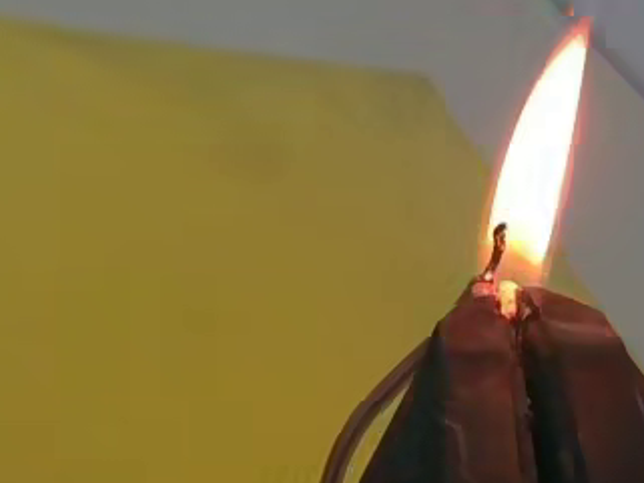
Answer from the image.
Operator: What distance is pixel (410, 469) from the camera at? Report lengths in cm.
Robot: about 7 cm
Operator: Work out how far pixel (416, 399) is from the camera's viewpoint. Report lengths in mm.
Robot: about 74 mm
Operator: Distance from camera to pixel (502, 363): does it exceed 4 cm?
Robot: yes
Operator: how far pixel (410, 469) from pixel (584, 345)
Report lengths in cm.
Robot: about 2 cm
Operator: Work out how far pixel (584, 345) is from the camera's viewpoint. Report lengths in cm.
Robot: about 8 cm
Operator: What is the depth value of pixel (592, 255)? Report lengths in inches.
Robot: about 16 in
